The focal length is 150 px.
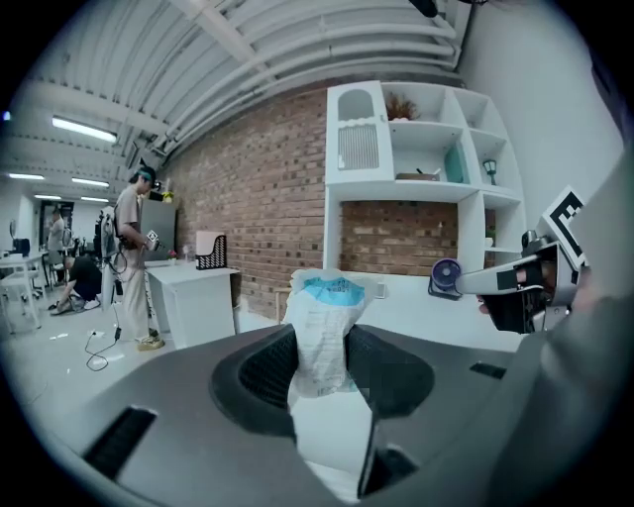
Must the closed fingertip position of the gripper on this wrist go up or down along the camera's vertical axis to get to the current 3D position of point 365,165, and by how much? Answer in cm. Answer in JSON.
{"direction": "up", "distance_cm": 42.3}

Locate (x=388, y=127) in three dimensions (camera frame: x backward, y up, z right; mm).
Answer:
(-529, 566, 316)

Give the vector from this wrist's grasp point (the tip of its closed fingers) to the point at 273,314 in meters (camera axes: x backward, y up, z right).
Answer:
(-1.011, -0.456, -0.372)

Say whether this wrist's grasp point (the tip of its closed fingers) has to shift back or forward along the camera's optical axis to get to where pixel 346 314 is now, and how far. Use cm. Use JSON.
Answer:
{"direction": "back", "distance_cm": 2.1}

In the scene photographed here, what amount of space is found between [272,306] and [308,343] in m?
1.168

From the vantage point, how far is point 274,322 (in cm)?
112.2

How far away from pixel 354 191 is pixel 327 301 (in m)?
0.716

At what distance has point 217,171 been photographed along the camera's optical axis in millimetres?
1317

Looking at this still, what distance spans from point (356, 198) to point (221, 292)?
3.875ft

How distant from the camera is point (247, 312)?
3.972 feet

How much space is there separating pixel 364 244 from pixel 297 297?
85.9 cm

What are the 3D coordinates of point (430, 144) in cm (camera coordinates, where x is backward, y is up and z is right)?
(-61.3, 60.1, 62.1)

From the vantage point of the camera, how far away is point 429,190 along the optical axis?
0.569m

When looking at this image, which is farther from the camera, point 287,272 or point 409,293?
point 287,272

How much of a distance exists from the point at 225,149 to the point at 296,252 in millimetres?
1441

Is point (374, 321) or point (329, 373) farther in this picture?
point (374, 321)

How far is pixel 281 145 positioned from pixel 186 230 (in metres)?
1.572

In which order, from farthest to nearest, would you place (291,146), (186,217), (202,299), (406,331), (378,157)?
(186,217) → (291,146) → (202,299) → (378,157) → (406,331)

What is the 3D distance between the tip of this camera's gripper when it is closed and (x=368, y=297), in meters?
0.035

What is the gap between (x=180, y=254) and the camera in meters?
1.594

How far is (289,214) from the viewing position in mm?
1053

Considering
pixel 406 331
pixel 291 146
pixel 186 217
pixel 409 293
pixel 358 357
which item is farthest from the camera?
pixel 186 217

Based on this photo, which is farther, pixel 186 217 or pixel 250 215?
pixel 186 217

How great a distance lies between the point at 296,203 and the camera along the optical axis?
1.034 m

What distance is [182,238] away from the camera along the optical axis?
61.51 inches

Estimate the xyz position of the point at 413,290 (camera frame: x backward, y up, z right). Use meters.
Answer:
(-0.724, -0.216, 0.514)

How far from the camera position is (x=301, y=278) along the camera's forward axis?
0.102 m
